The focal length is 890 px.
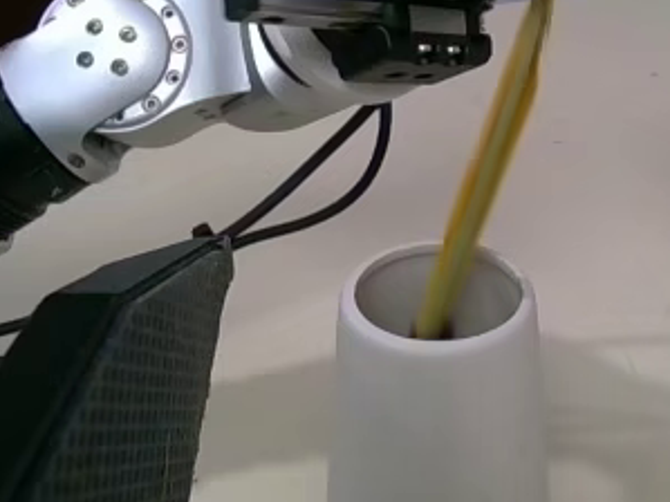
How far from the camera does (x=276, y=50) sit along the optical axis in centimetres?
27.8

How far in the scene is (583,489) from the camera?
0.36m

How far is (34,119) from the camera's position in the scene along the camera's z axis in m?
0.29

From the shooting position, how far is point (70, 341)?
0.07 m

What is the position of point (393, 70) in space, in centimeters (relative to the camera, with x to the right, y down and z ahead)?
(1.6, -5.0, 24.2)

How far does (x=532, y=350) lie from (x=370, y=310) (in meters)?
0.05

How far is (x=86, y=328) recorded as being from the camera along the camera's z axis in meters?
0.08

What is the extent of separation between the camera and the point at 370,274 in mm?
260

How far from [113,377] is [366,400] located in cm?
17.9

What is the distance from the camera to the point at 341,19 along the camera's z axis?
0.753 ft

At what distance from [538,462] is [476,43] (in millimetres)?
125

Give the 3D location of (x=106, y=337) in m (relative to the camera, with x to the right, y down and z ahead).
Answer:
(-0.018, 0.007, 0.075)

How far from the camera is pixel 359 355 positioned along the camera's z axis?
24.3cm

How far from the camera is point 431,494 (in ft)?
0.83

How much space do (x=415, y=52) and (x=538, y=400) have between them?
107 millimetres

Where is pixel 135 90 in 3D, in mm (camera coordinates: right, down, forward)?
(-63, -52, 292)

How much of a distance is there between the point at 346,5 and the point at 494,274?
0.09m
